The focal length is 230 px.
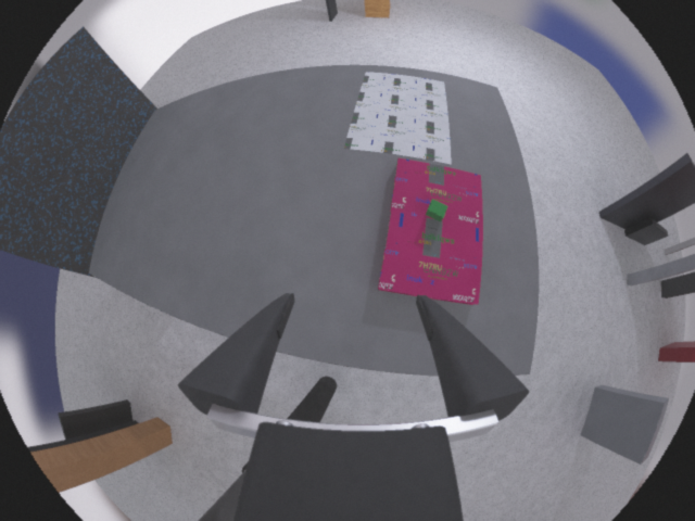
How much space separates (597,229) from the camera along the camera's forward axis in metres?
0.905

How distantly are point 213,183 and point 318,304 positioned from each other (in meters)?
0.357

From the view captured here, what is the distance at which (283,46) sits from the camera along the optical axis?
5.288 feet

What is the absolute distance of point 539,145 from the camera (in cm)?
107.8

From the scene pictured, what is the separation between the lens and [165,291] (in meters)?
0.391

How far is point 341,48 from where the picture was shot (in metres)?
1.478

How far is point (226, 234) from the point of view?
0.400 meters

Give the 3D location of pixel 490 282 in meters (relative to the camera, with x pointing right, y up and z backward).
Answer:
(0.237, -0.037, -0.331)

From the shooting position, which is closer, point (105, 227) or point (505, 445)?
point (105, 227)

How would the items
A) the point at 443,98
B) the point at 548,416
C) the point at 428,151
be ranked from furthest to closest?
the point at 548,416 → the point at 443,98 → the point at 428,151

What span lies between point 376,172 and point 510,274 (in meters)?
0.302

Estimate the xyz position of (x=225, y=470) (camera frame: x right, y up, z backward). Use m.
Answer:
(-0.739, -1.271, -0.836)

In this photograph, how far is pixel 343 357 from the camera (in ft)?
1.089

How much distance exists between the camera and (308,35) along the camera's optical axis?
1630 mm

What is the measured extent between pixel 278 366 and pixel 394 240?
903mm

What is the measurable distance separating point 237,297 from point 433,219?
1.168 feet

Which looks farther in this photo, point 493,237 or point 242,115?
point 242,115
